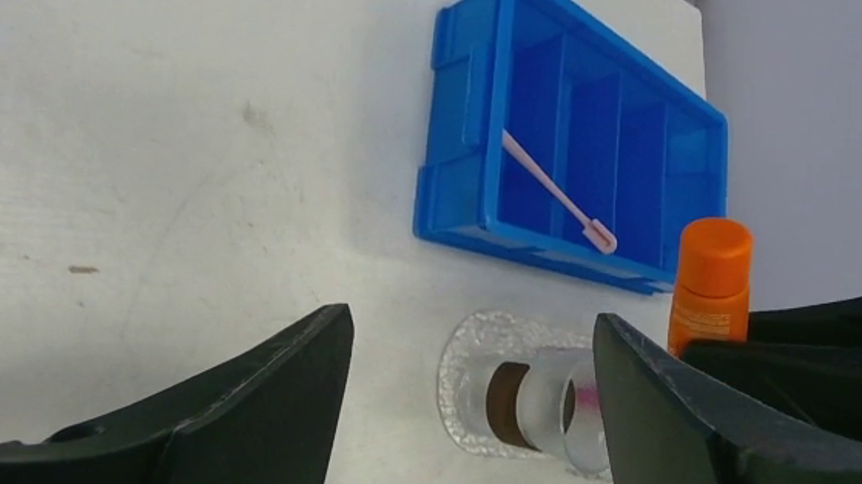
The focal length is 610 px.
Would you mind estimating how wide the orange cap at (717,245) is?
2.7 centimetres
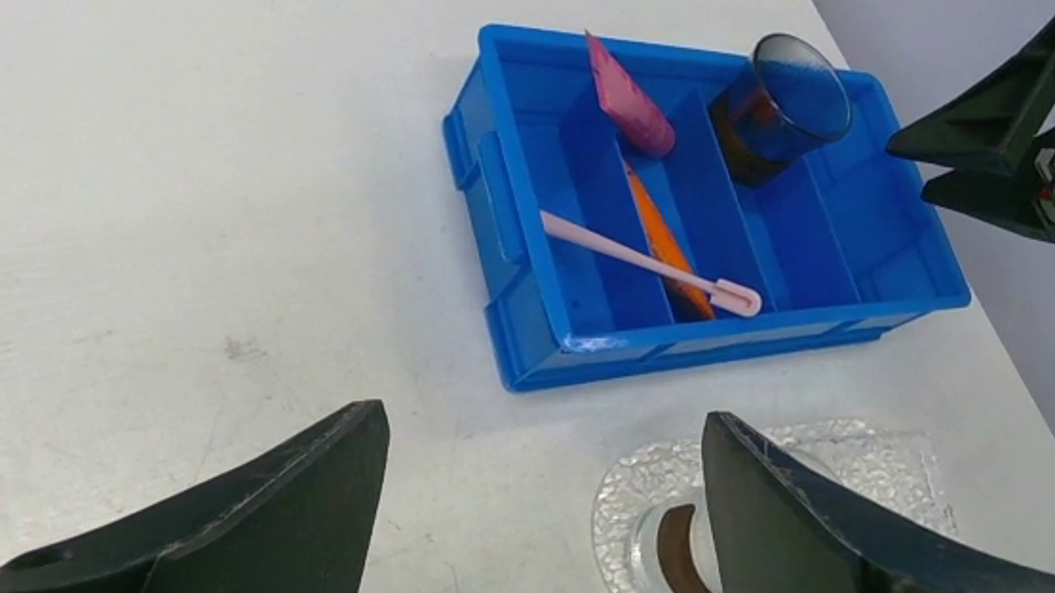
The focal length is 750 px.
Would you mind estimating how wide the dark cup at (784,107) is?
9.0 centimetres
